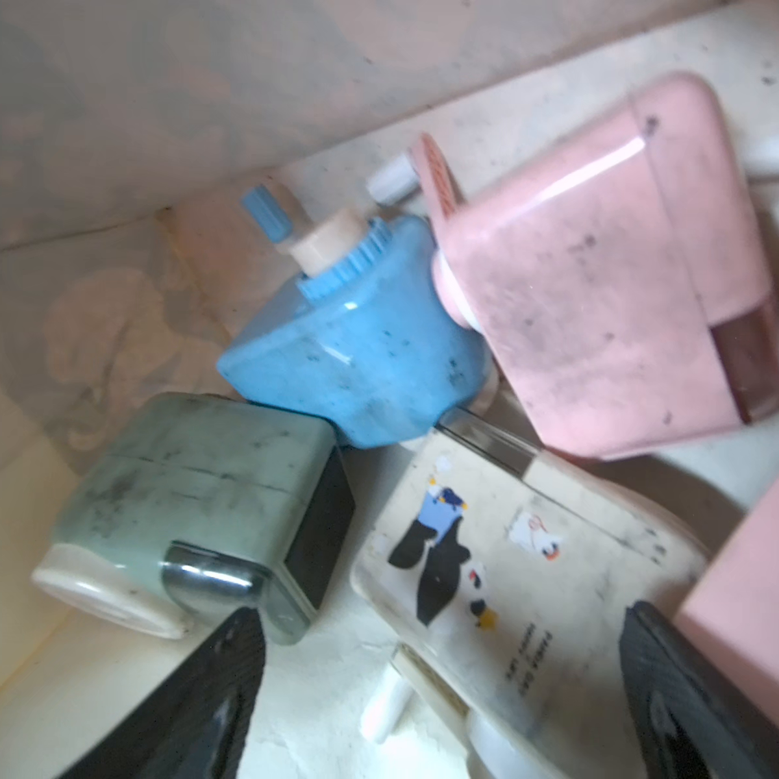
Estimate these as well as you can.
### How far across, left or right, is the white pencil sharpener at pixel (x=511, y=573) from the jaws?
17 millimetres right

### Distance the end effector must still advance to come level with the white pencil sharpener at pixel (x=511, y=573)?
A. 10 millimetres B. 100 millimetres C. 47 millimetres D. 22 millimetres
D. 22 millimetres

